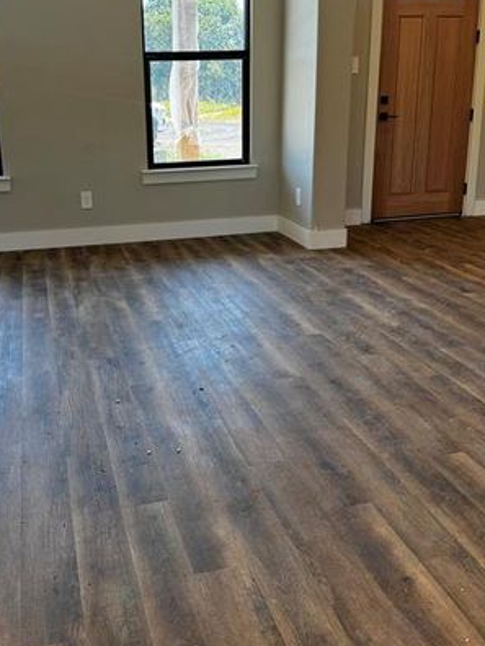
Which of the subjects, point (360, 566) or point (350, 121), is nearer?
point (360, 566)

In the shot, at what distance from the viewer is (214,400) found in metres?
2.71

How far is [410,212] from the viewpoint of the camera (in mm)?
5852

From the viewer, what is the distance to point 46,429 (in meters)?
2.47

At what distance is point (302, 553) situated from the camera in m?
1.89

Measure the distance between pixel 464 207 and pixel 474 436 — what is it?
3965 millimetres

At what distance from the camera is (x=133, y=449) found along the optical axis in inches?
92.9

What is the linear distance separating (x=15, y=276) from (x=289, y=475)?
9.00ft

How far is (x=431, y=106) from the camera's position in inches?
220

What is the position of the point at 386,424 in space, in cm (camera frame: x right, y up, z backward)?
(54, -38, -256)

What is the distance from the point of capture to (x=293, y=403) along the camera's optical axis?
270 centimetres

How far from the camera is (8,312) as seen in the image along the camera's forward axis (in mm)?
3618

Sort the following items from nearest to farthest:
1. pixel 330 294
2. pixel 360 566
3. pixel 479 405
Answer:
pixel 360 566 < pixel 479 405 < pixel 330 294

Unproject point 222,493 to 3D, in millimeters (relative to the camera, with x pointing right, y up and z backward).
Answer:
(-66, -542, -2135)

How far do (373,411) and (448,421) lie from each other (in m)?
0.28

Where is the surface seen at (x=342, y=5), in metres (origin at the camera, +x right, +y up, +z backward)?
(0.70, 2.23, -4.42)

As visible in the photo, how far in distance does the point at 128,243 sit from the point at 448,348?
2.74 m

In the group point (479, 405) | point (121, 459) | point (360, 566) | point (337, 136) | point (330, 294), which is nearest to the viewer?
point (360, 566)

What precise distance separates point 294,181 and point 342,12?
128cm

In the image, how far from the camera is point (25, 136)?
15.2 ft

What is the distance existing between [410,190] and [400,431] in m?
3.75

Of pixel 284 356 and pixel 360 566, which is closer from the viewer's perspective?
pixel 360 566

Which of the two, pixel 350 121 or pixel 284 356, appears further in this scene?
pixel 350 121
